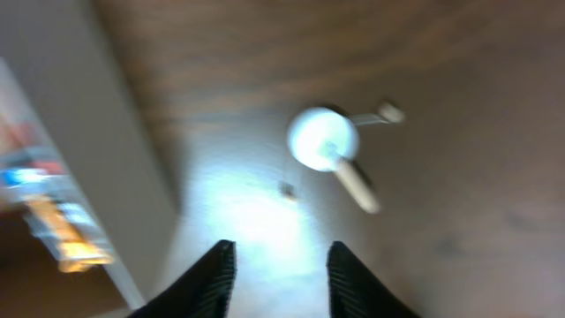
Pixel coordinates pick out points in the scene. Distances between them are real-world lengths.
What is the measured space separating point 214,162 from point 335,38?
139 mm

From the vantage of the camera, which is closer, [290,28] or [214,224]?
[290,28]

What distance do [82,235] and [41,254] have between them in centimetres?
13.1

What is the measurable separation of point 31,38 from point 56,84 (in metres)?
0.02

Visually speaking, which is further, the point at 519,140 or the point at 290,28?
the point at 519,140

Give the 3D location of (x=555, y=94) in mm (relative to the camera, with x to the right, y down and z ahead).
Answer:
(252, -58, 260)

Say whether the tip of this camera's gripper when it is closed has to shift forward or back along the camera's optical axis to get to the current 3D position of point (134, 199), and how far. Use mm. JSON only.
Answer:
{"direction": "forward", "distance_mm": 101}

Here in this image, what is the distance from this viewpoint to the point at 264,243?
0.918 ft

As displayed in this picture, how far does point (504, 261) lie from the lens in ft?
1.09

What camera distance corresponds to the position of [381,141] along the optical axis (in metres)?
0.26

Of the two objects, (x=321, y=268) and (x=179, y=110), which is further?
(x=321, y=268)

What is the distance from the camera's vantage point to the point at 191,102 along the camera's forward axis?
0.732ft

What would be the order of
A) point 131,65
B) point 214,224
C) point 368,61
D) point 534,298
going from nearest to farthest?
point 131,65, point 368,61, point 214,224, point 534,298

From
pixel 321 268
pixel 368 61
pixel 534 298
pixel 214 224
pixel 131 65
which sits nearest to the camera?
pixel 131 65

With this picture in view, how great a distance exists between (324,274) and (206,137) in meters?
0.19

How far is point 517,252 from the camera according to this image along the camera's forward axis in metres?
0.33

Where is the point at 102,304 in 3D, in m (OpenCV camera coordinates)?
(-0.117, 0.097, 0.188)

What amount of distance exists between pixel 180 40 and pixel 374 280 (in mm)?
202

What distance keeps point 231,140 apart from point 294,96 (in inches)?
2.46

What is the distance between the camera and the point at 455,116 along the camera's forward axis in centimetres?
25.6

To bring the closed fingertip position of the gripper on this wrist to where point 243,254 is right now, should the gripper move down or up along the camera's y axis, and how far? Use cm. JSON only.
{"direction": "down", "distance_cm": 6.1}

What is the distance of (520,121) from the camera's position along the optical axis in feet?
0.87

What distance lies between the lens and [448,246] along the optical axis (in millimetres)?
313

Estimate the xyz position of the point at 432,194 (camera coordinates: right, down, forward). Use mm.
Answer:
(152, 37, 284)

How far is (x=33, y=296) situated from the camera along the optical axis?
219 mm

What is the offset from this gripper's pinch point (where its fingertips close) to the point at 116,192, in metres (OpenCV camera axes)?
(-0.101, -0.014, 0.082)

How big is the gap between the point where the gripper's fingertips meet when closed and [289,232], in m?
0.19
